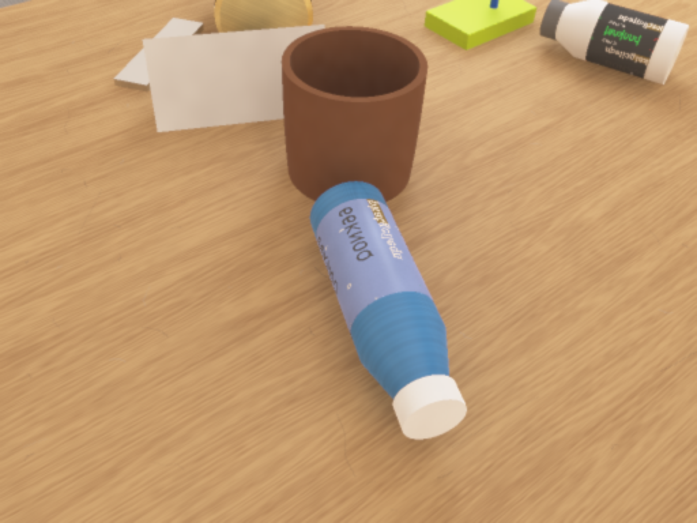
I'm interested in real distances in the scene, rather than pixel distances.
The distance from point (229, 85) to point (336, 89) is 0.078 meters.
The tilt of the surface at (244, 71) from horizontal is 63 degrees.
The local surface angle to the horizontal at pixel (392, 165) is 88 degrees.
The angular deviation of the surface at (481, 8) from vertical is 90 degrees.
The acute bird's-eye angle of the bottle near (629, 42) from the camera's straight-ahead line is 61 degrees.
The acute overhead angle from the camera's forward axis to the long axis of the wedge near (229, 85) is 74 degrees.
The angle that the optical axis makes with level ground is 45 degrees.
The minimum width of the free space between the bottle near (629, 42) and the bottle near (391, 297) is 0.259 meters.
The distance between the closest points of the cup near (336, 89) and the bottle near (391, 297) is 0.023 meters.
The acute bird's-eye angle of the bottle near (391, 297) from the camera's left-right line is 74 degrees.
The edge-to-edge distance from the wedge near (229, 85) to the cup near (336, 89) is 0.024 meters.
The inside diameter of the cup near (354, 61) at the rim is 0.076 meters.
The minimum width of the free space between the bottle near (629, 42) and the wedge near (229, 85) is 0.189 meters.
